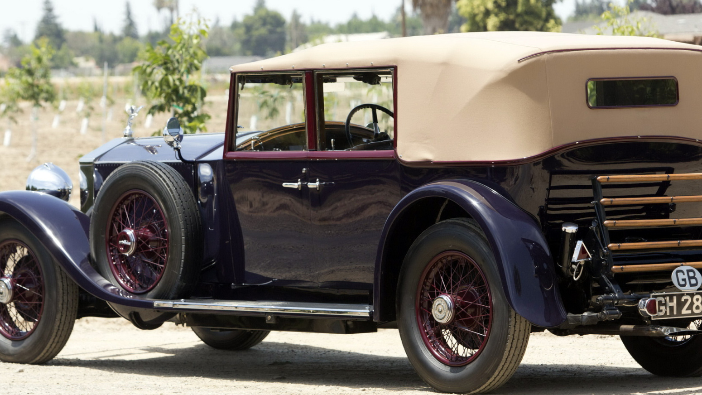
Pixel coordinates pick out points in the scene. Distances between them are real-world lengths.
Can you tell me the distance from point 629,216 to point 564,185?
48 centimetres

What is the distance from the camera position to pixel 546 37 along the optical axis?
18.9ft

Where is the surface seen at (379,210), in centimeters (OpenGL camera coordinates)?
(17, -8, -592)

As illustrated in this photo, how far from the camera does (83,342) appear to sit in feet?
29.6

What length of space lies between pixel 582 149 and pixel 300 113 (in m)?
1.93

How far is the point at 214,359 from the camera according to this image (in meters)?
7.88

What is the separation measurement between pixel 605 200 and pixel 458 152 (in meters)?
0.84

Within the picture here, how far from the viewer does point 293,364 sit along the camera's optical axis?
752 cm

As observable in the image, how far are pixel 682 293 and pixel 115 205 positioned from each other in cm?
374

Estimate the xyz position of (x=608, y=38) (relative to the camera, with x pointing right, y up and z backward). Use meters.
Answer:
(1.51, 0.93, -5.93)

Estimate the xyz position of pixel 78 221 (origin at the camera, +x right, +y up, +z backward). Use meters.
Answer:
(-1.97, -0.17, -7.33)

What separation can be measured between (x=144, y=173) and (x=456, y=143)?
2207mm

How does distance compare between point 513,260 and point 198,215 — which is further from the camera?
point 198,215

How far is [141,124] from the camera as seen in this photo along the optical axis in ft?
120

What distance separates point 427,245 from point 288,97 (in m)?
2.30

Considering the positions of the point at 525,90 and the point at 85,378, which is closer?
the point at 525,90

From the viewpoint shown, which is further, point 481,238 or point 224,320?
point 224,320

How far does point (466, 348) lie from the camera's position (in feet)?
18.4

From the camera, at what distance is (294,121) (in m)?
6.51

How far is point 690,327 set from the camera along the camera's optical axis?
21.3ft

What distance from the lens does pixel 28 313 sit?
747 centimetres
